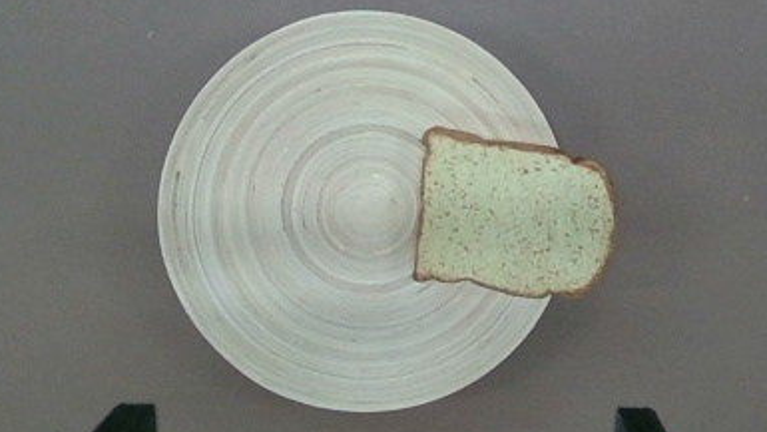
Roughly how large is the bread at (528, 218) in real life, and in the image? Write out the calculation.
Real size ~ 13.8 cm
Opposite edges: (421, 202), (612, 232)
Size in the image = sqrt((612 - 421)**2 + (232 - 202)**2) = 193 px
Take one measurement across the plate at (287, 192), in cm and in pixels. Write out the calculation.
Real size ~ 29.7 cm
Opposite edges: (342, 410), (366, 12)
Size in the image = sqrt((366 - 342)**2 + (410 - 12)**2) = 399 px
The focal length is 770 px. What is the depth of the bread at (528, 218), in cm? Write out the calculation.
Depth = focal length * real size / size in the image = 770 * 13.8 / 193 = 55.1 cm
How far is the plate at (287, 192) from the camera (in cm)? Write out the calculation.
Depth = focal length * real size / size in the image = 770 * 29.7 / 399 = 57.3 cm
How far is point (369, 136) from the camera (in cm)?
58.0
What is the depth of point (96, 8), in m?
0.57
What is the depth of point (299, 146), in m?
0.58
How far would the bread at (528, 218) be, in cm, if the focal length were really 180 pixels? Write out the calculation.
Depth = focal length * real size / size in the image = 180 * 13.8 / 193 = 12.9 cm
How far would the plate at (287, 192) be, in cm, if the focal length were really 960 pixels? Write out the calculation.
Depth = focal length * real size / size in the image = 960 * 29.7 / 399 = 71.5 cm
